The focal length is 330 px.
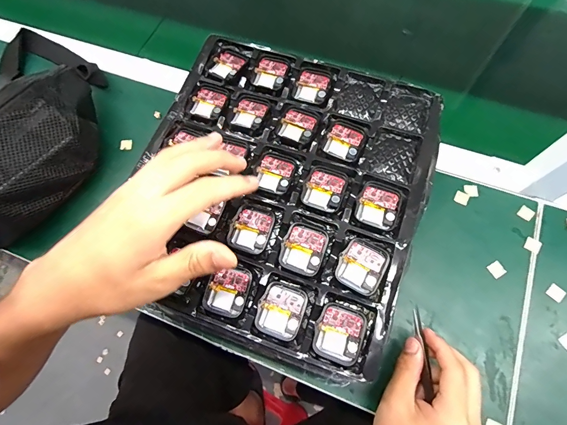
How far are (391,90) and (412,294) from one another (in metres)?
0.23

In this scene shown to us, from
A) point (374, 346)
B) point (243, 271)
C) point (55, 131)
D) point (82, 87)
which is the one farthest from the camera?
point (82, 87)

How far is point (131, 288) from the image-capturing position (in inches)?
8.30

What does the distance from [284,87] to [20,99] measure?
31.6cm

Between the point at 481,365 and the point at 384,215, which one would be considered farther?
the point at 481,365

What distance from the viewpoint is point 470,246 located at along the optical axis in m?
0.39

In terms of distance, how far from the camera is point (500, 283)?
375 millimetres

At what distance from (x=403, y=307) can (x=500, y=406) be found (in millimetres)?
130

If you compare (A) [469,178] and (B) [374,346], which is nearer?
(B) [374,346]

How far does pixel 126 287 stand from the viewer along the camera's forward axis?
0.688ft

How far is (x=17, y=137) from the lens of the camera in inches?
14.96

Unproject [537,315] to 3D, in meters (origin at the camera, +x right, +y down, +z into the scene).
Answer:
(0.281, 0.114, 0.361)

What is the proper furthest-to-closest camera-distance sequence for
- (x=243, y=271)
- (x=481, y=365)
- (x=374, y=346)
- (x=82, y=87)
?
1. (x=82, y=87)
2. (x=481, y=365)
3. (x=243, y=271)
4. (x=374, y=346)

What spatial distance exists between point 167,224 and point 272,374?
93.7 cm

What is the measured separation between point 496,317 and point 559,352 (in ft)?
0.22

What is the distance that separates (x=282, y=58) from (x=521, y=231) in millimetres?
349

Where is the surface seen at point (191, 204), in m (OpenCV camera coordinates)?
(-0.061, -0.005, 0.217)

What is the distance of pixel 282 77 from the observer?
0.36 m

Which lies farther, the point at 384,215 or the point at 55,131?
the point at 55,131

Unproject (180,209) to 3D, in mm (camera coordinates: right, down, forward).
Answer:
(-67, -2, 213)

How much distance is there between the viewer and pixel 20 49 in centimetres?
52.8

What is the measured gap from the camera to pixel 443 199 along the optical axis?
16.31 inches

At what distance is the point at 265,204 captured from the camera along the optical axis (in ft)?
0.99
